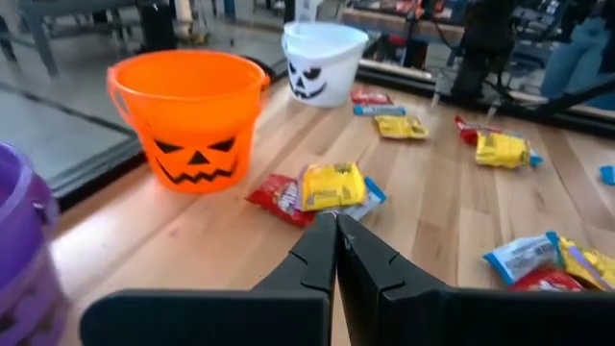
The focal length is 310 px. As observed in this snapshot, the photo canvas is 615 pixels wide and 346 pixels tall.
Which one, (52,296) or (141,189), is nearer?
(52,296)

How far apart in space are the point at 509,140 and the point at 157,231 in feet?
1.563

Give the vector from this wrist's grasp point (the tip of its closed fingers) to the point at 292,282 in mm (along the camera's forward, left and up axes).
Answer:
(-49, 13, -2)

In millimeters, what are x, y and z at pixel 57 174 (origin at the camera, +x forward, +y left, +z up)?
(1640, 1345, 7)

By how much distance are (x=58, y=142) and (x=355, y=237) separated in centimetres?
236.5

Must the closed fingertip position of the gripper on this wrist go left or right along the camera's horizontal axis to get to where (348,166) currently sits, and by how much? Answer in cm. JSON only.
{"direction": "right", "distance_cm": 3.5}

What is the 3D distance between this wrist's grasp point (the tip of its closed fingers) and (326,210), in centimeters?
21.1

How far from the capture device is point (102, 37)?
11.778ft

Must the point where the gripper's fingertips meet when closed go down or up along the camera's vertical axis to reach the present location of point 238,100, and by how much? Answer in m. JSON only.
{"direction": "up", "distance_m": 0.089}

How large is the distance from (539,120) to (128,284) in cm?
70.5

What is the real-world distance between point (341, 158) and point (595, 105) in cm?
61.4

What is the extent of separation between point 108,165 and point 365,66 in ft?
1.918

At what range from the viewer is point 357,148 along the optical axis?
1.487 ft

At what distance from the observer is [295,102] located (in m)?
0.565

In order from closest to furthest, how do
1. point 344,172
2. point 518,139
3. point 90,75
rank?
1. point 344,172
2. point 518,139
3. point 90,75

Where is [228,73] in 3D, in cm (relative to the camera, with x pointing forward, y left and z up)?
(37.7, 9.9, 12.4)

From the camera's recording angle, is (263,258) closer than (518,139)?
Yes

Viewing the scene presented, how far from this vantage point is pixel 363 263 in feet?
0.231

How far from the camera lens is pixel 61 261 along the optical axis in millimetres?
254

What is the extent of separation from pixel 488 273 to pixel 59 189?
423 millimetres

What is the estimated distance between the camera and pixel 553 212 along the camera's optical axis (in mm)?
371

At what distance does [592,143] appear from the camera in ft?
1.764

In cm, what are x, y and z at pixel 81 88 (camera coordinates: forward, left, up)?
(250.1, 185.5, 70.5)

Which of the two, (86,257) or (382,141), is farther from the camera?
(382,141)

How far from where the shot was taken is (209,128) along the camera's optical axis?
286 millimetres

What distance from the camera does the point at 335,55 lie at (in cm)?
49.1

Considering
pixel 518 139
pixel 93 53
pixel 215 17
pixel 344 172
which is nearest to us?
pixel 344 172
